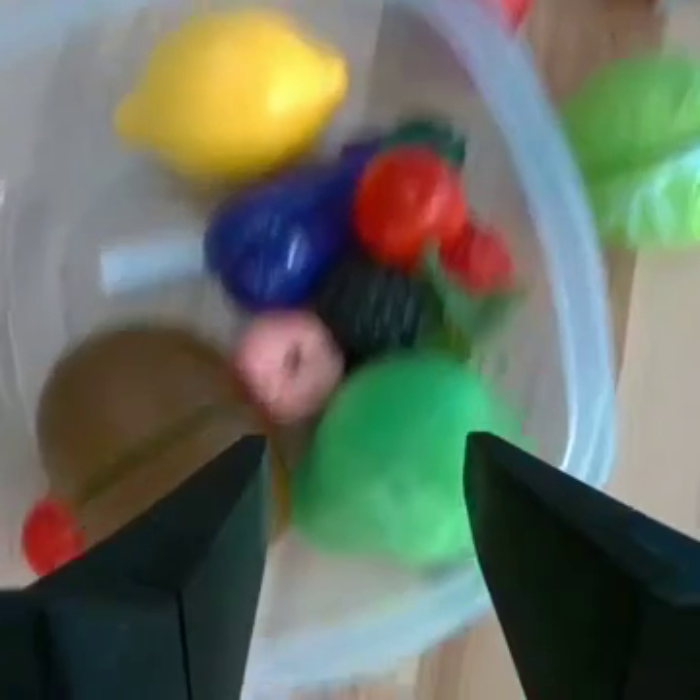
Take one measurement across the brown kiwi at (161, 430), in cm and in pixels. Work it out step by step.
True size ≈ 5.4 cm
Edges: (37, 440), (266, 423)
Size in the image = √((266 - 37)² + (440 - 423)²) = 230 px
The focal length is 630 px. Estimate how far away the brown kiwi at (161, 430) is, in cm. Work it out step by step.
Depth = focal length · true size / size in the image = 630 · 5.4 / 230 = 14.8 cm
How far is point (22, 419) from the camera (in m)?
0.182
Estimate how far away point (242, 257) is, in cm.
14.2
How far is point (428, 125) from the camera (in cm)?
15.6
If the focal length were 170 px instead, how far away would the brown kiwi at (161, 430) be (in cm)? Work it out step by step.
Depth = focal length · true size / size in the image = 170 · 5.4 / 230 = 4.0 cm
